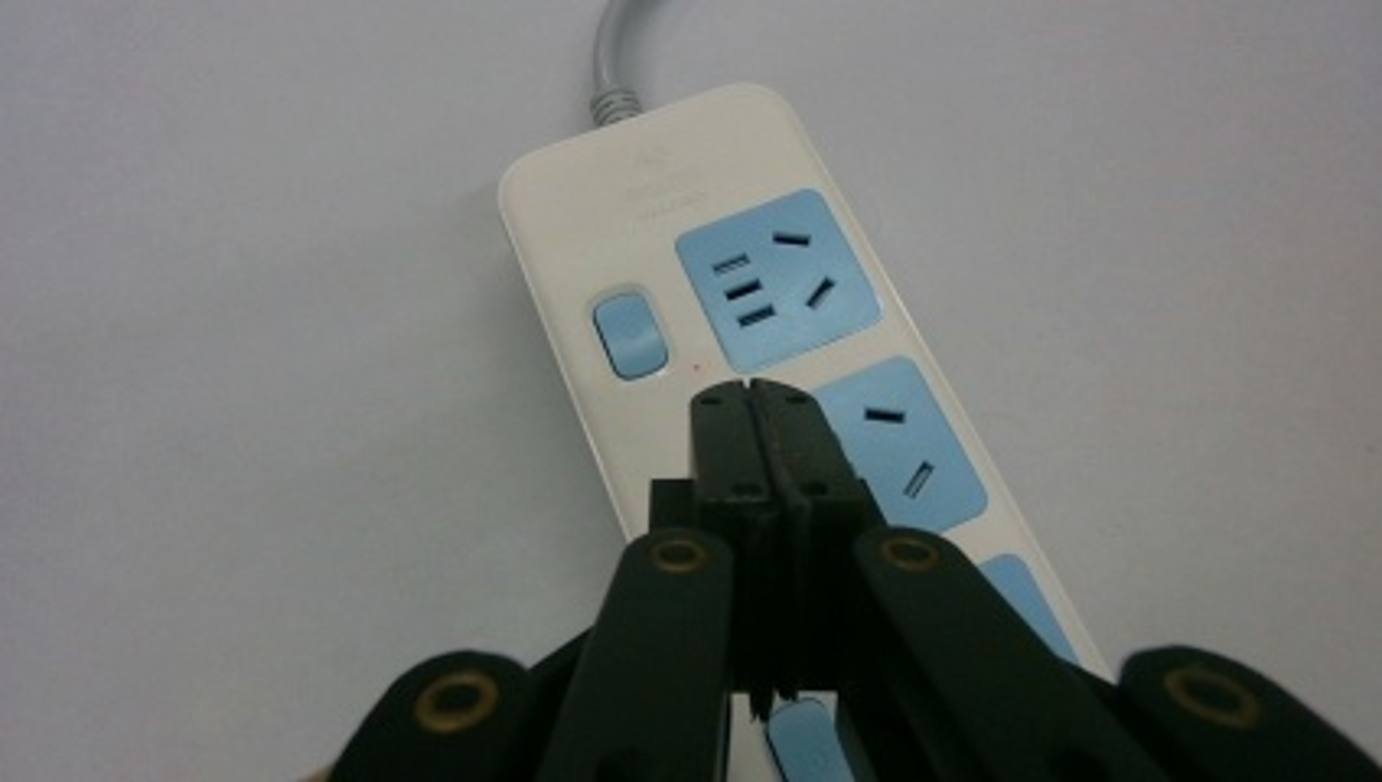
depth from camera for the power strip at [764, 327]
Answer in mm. 145
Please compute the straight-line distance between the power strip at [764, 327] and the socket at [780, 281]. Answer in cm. 1.1
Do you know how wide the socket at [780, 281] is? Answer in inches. 1.3
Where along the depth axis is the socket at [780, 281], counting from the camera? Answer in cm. 14.8
